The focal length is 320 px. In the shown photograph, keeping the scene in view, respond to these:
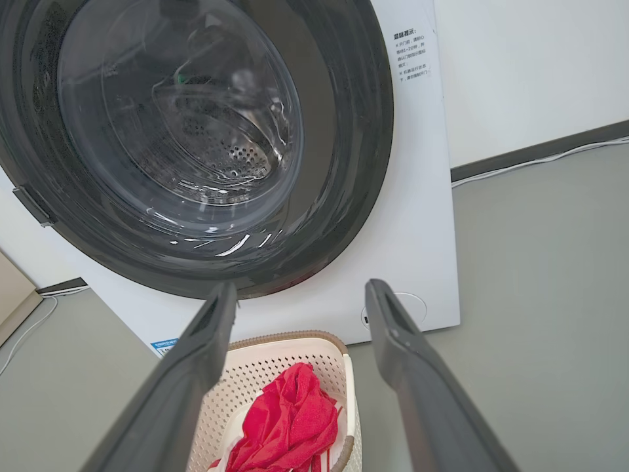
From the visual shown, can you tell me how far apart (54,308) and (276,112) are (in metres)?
1.438

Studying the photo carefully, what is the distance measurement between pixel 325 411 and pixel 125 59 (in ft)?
1.704

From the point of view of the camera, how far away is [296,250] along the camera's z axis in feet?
1.482

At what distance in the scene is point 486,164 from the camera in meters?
1.120

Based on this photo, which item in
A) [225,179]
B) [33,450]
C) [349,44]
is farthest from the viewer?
[33,450]

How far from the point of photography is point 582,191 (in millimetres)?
846

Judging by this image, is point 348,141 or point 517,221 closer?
point 348,141

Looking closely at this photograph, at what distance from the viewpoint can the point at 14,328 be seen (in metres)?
1.218

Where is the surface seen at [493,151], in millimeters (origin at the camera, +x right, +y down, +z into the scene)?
(587, -279, 1108)

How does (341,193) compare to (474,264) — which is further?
(474,264)

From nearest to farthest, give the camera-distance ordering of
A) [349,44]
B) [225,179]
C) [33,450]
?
1. [349,44]
2. [225,179]
3. [33,450]

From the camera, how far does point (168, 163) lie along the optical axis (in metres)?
0.453

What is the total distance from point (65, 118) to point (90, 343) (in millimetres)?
832

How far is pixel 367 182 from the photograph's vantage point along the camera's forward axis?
39.3 centimetres

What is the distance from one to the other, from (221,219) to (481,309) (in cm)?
51.7

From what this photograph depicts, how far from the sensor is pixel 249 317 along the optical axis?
0.545 metres

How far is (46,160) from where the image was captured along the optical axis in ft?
1.377

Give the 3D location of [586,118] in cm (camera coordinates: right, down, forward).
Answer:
(86.5, -37.4, 106.8)

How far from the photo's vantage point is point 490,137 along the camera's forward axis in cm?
108.4

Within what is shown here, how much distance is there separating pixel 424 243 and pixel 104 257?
0.482 meters

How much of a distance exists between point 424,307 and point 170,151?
47.8 centimetres

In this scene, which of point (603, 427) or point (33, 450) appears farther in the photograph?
point (33, 450)

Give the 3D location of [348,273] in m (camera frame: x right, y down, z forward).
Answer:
(0.053, 0.059, 0.522)
